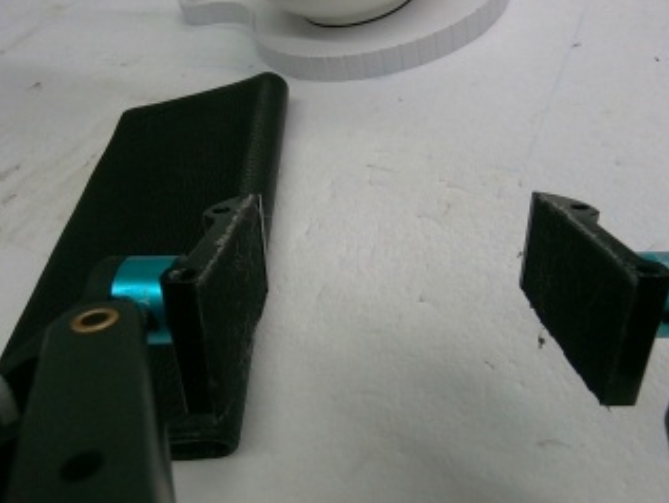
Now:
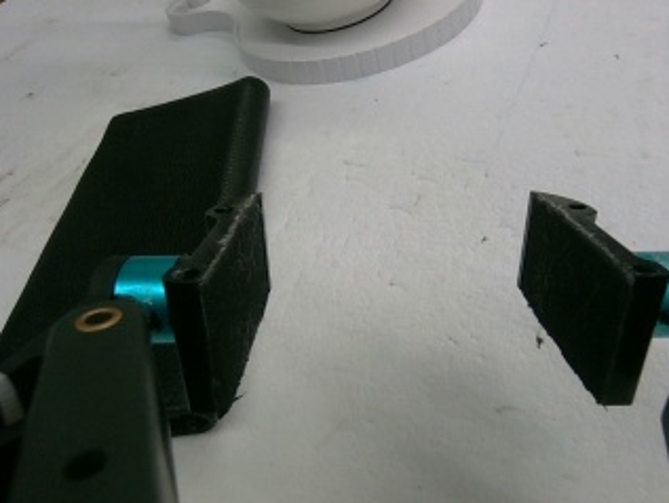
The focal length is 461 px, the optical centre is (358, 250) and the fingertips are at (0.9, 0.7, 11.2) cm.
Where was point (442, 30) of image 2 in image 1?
[469, 27]
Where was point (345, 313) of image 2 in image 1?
[371, 330]
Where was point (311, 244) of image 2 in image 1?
[334, 253]
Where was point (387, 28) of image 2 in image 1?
[411, 24]
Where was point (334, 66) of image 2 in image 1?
[356, 63]
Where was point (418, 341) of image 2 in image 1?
[452, 364]
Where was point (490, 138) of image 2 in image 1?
[523, 144]
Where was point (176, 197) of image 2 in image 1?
[191, 200]
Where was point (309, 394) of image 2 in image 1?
[335, 418]
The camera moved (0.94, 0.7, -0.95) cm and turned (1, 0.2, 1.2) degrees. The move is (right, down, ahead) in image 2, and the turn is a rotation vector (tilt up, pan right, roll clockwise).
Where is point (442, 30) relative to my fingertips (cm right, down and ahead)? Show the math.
Same point in image 1: (469, 27)
Lens distortion: small
Corrected for the turn = (469, 27) rotated by (-1, -0.2, -1.2) degrees = (462, 35)
Shift in x = 462 - 442 = 20 px
Pixels from centre = 462 - 358 = 104 px
Depth = (focal length · move right - pixels from centre · move ahead) / shift = (461 · 0.94 - 104 · (-0.95)) / 20 = (433.34 - (-98.8)) / 20 = 532.14 / 20 = 26.6 cm
Right of the camera = (x - centre x) · depth / focal length = (442 - 358) · 26.6 / 461 = 4.8 cm
Down from the camera = (y - centre y) · depth / focal length = (30 - 250) · 26.6 / 461 = -12.7 cm
Offset = (right, down, depth) - fingertips = (4.8, -12.7, 26.6) - (0.9, 0.7, 11.2) = (3.9, -13.4, 15.4) cm
If I closed now, would that point be between the fingertips? no
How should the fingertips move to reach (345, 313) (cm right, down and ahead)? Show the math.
Same point in image 1: (371, 330)
Lens distortion: small
Corrected for the turn = (371, 330) rotated by (-1, -0.2, -1.2) degrees = (371, 338)
Shift in x = 371 - 345 = 26 px
Pixels from centre = 371 - 358 = 13 px
Depth = (focal length · move right - pixels from centre · move ahead) / shift = (461 · 0.94 - 13 · (-0.95)) / 26 = (433.34 - (-12.35)) / 26 = 445.69 / 26 = 17.1 cm
Right of the camera = (x - centre x) · depth / focal length = (345 - 358) · 17.1 / 461 = -0.5 cm
Down from the camera = (y - centre y) · depth / focal length = (313 - 250) · 17.1 / 461 = 2.3 cm
Offset = (right, down, depth) - fingertips = (-0.5, 2.3, 17.1) - (0.9, 0.7, 11.2) = (-1.4, 1.6, 5.9) cm
If I closed now, would that point be between the fingertips? no
